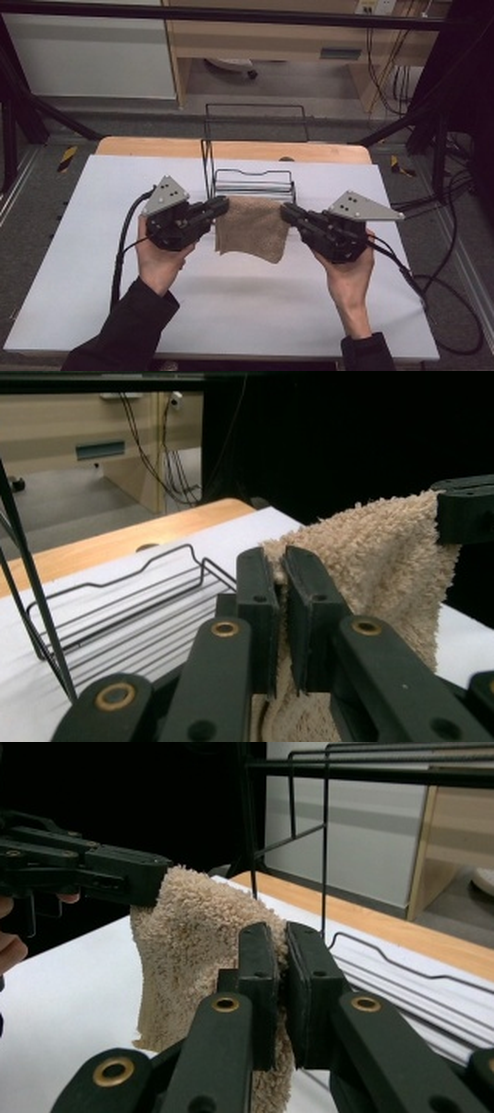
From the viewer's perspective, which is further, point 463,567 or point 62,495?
point 62,495

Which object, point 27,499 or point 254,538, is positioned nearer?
point 254,538

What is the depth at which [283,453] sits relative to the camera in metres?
1.532

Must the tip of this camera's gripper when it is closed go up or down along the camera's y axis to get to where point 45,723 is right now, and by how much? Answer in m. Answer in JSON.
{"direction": "down", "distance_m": 0.130}

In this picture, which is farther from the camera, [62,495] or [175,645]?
[62,495]

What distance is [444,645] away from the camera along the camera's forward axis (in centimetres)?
41.0

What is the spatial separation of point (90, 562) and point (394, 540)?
0.433 metres

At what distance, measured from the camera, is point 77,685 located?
0.300 metres

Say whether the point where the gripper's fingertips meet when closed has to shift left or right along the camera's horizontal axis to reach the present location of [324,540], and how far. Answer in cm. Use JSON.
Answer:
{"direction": "right", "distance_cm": 2.4}

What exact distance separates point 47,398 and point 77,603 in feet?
3.767

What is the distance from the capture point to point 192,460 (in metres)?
1.906

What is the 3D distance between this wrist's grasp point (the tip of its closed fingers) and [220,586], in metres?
0.333

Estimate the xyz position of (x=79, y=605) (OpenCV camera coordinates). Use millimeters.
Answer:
(-192, 56, 379)

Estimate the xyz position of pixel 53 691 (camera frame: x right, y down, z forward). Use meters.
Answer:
(-0.172, 0.120, 0.291)

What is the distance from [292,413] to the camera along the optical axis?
1.427 m

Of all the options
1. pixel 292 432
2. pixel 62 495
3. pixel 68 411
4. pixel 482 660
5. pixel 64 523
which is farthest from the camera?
pixel 62 495

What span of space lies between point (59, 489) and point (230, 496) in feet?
3.280

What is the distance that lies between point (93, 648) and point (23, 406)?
3.945 feet

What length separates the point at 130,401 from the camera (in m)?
1.401

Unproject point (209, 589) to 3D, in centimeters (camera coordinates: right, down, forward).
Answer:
(-4.9, 4.3, 43.4)

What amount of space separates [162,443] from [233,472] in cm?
37.7

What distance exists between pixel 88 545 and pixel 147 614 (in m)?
0.196

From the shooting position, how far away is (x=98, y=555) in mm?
485

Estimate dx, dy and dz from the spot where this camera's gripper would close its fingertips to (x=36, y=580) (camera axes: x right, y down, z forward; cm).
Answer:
(-11.0, 0.4, 4.7)

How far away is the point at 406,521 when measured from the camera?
0.493 ft

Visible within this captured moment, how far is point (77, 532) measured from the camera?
1534 millimetres

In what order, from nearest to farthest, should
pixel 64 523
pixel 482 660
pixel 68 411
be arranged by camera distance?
pixel 482 660 → pixel 68 411 → pixel 64 523
